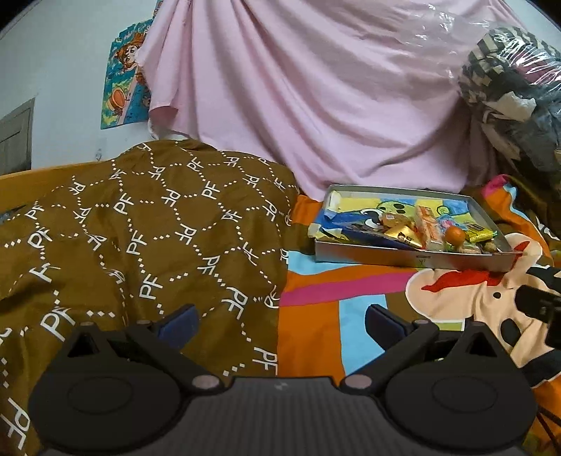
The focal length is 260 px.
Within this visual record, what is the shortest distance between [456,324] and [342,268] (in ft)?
0.628

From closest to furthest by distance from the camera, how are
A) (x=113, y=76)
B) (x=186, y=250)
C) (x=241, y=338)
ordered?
(x=241, y=338) → (x=186, y=250) → (x=113, y=76)

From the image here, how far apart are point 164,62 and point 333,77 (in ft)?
1.451

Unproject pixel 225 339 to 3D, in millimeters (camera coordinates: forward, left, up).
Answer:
(220, 52, -86)

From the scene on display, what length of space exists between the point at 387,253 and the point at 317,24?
606mm

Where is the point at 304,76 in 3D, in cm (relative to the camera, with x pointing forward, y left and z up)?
(54.5, -5.2, 41.3)

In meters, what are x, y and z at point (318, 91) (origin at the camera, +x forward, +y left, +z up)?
(0.556, -0.087, 0.373)

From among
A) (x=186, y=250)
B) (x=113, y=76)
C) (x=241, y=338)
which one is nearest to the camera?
(x=241, y=338)

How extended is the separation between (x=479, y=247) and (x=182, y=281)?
0.454 metres

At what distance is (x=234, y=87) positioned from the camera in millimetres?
533

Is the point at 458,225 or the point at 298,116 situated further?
the point at 298,116

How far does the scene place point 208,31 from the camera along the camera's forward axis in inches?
19.30

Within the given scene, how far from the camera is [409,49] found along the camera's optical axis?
1.647 feet

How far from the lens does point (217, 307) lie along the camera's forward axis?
0.795ft

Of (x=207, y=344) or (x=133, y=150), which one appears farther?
(x=133, y=150)

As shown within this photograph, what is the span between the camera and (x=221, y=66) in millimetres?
520

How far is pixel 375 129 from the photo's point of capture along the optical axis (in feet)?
1.865

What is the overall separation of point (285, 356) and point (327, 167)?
0.456m

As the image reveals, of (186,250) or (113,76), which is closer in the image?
(186,250)

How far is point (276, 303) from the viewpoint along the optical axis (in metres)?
0.317

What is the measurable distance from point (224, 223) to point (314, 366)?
22.5 cm

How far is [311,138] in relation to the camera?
0.573 m

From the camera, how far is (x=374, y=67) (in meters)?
0.526
